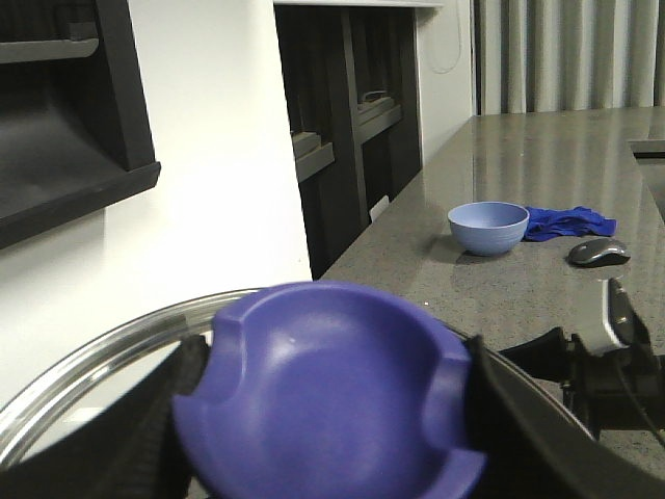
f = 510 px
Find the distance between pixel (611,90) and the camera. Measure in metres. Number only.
2.069
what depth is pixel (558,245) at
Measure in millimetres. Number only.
943
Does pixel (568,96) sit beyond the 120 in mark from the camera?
No.
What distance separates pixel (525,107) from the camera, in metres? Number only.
2.263
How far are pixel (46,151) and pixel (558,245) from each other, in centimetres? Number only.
84.2
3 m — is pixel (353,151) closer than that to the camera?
Yes.
